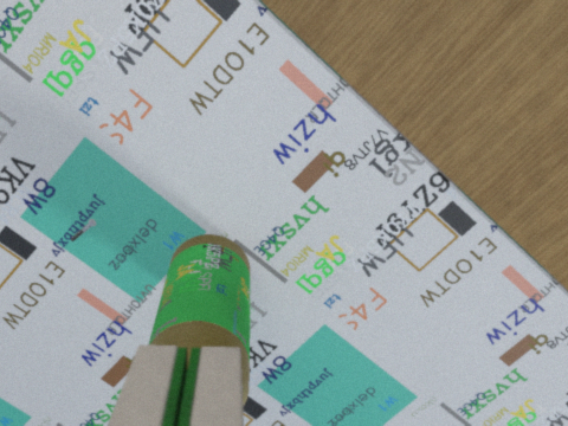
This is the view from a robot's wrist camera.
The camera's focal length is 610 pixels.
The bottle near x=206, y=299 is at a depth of 34.3 cm.
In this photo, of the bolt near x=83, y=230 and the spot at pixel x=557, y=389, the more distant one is the spot at pixel x=557, y=389.
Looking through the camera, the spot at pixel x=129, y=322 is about 44.7 cm away.
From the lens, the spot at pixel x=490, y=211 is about 147.3 cm away.
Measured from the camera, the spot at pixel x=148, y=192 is 40.8 cm away.
